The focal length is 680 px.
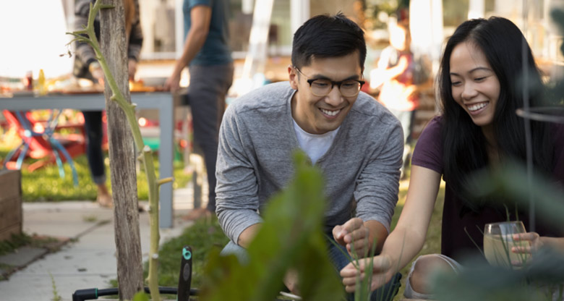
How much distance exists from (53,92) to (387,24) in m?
9.41

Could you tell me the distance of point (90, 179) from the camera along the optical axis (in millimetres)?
6363

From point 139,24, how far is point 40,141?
262 cm

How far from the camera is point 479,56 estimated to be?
72.3 inches

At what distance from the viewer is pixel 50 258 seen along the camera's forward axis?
11.5 feet

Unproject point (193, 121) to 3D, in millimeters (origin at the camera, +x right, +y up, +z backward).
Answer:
(-580, 187, -4461)

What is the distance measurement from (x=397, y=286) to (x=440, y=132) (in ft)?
1.55

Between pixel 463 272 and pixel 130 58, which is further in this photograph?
pixel 130 58

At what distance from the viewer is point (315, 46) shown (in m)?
1.93

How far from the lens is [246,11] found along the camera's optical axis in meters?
11.5

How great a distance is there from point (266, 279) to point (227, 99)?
698 cm

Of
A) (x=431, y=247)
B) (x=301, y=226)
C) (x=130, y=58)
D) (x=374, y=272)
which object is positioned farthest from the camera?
(x=130, y=58)

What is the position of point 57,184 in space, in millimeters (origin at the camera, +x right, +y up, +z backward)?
(-1996, -299, -6055)

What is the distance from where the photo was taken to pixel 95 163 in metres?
4.78

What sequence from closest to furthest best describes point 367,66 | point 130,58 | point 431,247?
point 431,247 < point 130,58 < point 367,66

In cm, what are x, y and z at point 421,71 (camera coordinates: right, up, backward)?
(181, 102, -881)

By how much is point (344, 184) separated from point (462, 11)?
418 inches

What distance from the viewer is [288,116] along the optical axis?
2.11 m

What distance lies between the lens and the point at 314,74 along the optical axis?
1.92m

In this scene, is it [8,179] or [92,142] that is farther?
[92,142]

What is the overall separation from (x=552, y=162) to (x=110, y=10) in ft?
3.99

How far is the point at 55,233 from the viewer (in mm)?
4156

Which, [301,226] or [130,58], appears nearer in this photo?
[301,226]
